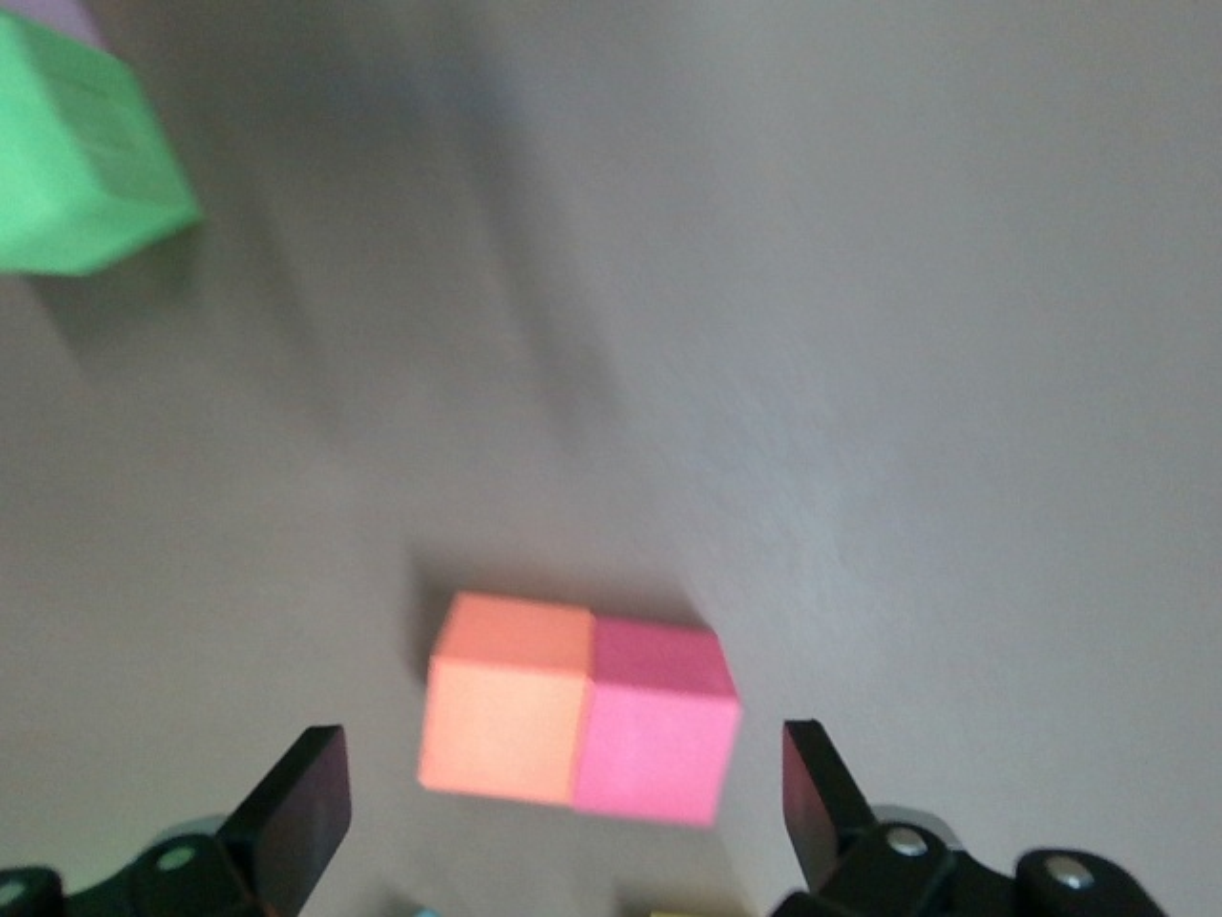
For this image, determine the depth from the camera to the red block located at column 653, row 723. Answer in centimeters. 29.4
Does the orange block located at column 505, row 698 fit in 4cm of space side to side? no
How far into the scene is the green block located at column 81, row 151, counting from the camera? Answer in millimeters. 241
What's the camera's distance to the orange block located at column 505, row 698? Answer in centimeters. 28.9
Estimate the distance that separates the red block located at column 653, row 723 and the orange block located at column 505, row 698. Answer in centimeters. 6.0
